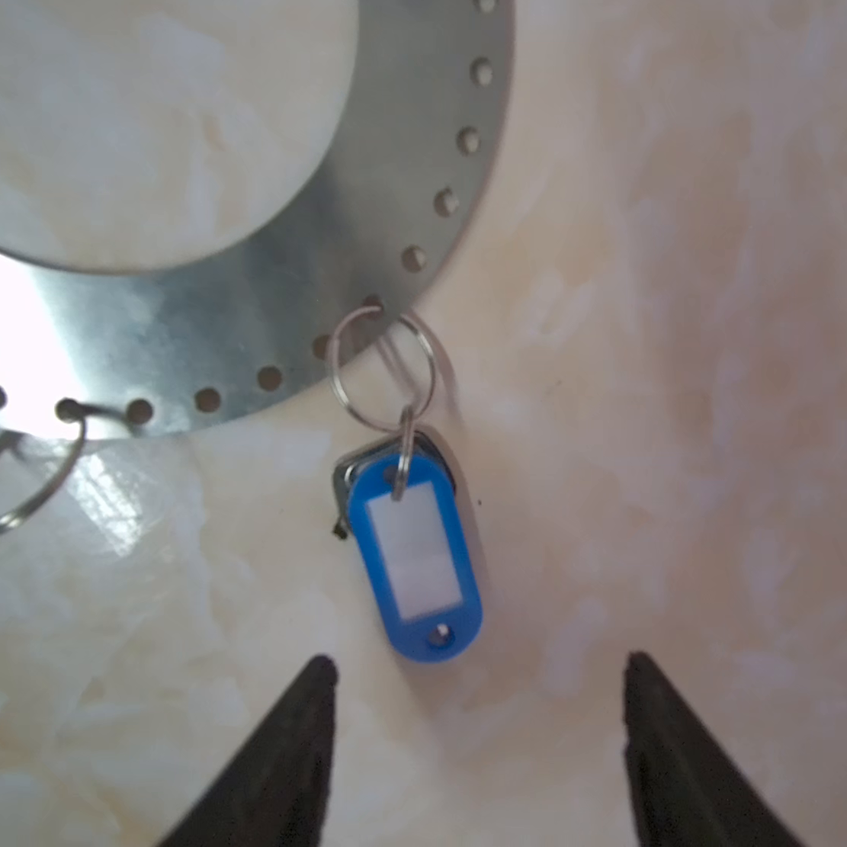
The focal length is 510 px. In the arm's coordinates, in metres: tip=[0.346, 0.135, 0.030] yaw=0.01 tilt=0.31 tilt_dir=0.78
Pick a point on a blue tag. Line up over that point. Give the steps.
Blue tag: at (407, 534)
Going straight down, the gripper lands at: (448, 602)
Offset right in the picture ~ -0.008 m
Offset up in the picture ~ 0.017 m
Picture right, in the arm's axes = (cos(yaw), sin(yaw)) = (cos(0.01), sin(0.01)) = (1.000, 0.010)
Picture up, in the arm's axes = (-sin(yaw), cos(yaw)) = (-0.010, 1.000)
Move = offset right * picture right + offset up * picture up = -0.008 * (1.000, 0.010) + 0.017 * (-0.010, 1.000) = (-0.008, 0.017) m
Target = tip + move = (0.346, 0.135) + (-0.008, 0.017) = (0.338, 0.152) m
Length of the move = sqrt((-0.008)**2 + 0.017**2) = 0.019 m
Lined up before moving (within 0.02 m)? 0.019 < 0.02, so yes
